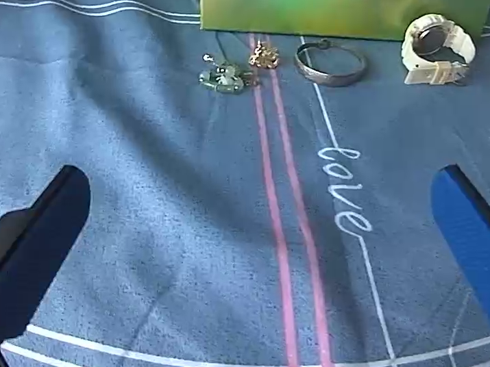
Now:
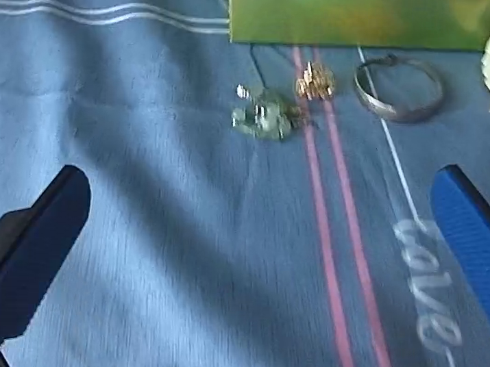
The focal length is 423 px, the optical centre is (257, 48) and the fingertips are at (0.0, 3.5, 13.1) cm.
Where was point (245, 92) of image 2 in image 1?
[210, 58]
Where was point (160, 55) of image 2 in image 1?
[145, 36]
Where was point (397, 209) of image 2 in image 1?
[322, 141]
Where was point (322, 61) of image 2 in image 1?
[271, 42]
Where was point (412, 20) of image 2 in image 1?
[345, 16]
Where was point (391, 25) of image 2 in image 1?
[328, 19]
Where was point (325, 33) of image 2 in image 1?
[275, 24]
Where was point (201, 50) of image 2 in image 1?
[178, 34]
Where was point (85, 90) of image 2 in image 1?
[88, 57]
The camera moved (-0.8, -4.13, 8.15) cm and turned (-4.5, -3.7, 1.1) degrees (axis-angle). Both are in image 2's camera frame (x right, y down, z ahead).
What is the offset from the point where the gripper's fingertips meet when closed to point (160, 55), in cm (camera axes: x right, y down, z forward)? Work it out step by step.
Match in image 1: (145, 36)
Lens distortion: small
Without the rotation = (145, 36) rotated by (4.5, 3.7, -1.1) degrees = (173, 5)
Shift in y = 5 - 55 = -50 px
Pixels from centre = 5 - 48 = -43 px
Depth = (focal length * move down - pixels from centre * move ahead) / shift = (423 * (-4.13) - (-43) * 8.15) / (-50) = (-1746.99 - (-350.45)) / (-50) = -1396.54 / (-50) = 27.9 cm
Right of the camera ≈ -6.6 cm
Down from the camera ≈ 0.4 cm
Offset = (right, down, depth) - fingertips = (-6.6, 0.4, 27.9) - (0.0, 3.5, 13.1) = (-6.6, -3.1, 14.8) cm
Between the fingers? no
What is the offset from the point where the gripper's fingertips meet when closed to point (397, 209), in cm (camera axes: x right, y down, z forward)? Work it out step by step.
Match in image 1: (322, 141)
Lens distortion: too large to triangulate
Depth by eye ≈ 18.9 cm
Right of the camera ≈ 6.9 cm
Down from the camera ≈ 7.9 cm
Offset = (right, down, depth) - fingertips = (6.9, 7.9, 18.9) - (0.0, 3.5, 13.1) = (6.9, 4.4, 5.8) cm
Between the fingers? no
